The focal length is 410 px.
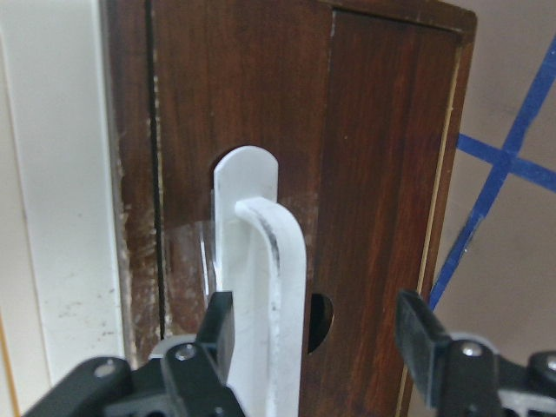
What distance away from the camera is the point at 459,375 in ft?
0.299

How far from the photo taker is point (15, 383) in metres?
0.144

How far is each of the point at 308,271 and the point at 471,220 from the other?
0.390ft

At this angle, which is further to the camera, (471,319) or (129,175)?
(471,319)

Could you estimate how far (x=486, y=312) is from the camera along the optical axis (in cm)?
25.8

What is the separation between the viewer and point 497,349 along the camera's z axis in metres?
0.256

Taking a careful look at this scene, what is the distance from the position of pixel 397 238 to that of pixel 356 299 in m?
0.045

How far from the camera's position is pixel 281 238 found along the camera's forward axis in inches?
5.79

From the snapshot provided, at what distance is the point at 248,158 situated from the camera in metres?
0.162

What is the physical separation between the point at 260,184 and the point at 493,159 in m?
0.152

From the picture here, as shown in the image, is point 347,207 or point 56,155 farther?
point 347,207

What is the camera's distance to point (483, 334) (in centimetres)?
26.2

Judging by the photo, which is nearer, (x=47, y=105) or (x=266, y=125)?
(x=47, y=105)

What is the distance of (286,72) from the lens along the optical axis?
0.167 m

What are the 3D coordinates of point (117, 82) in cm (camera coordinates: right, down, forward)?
(-5.4, -4.0, 13.1)

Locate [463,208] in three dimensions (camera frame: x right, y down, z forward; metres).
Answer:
(0.114, 0.001, 0.259)

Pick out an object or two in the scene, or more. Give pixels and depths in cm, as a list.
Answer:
- handle (261,287): 18.2 cm

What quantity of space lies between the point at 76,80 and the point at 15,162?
3.2cm
